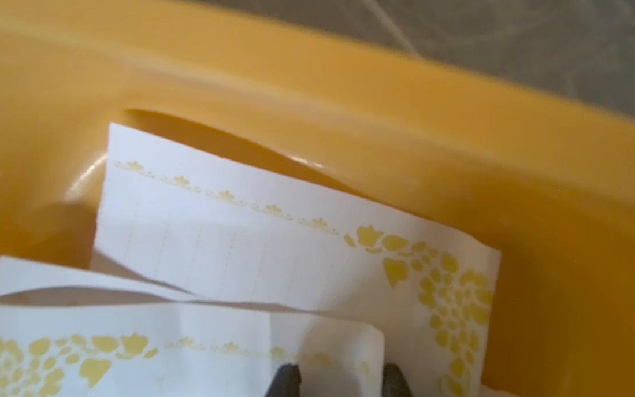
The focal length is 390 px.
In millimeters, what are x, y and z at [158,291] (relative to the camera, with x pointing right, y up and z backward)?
(-37, -20, -93)

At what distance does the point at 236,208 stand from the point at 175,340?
31mm

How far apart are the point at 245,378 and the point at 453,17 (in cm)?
9.3

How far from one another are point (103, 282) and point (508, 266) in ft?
0.30

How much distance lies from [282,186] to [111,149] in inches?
1.62

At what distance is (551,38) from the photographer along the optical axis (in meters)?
0.09

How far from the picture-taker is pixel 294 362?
3.55 inches

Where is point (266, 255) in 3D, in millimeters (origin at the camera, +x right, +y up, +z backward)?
(-11, -12, -90)

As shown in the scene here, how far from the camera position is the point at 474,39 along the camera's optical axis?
92 mm

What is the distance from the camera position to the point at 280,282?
0.09m

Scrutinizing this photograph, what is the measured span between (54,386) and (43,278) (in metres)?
0.02

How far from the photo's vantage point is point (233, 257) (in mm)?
91

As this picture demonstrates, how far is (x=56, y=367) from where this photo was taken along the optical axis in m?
0.10

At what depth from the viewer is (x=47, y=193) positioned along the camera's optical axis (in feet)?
0.32

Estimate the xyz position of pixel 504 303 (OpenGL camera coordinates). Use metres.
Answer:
(0.042, -0.022, -0.089)

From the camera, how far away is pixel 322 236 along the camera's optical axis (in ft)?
0.29

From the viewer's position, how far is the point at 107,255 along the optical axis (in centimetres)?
9.6
